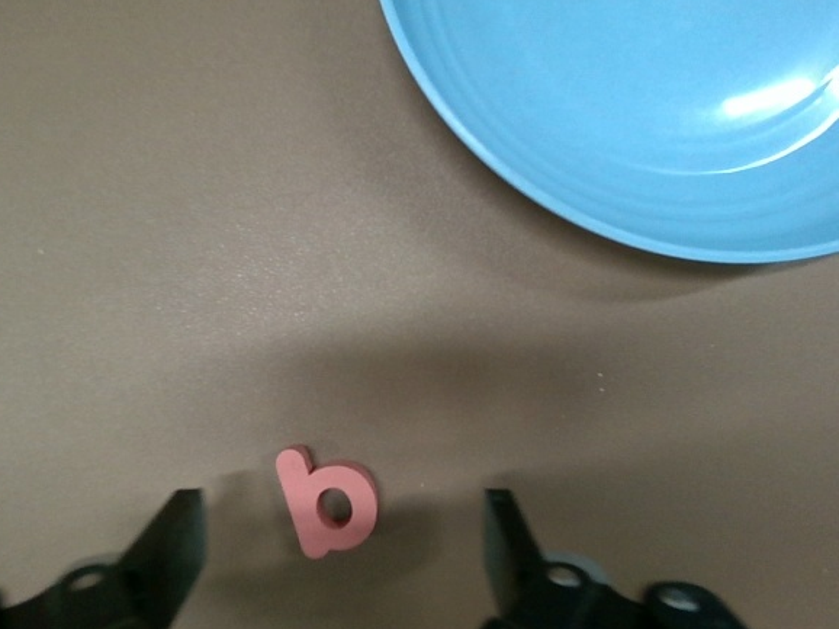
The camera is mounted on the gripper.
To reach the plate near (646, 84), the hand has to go right.
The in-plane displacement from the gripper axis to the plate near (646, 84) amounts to 92 mm right and 125 mm up.
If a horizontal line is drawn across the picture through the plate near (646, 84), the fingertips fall below it.
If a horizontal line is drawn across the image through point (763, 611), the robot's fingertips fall above it.
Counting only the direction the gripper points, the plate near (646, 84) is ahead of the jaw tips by 17 mm.
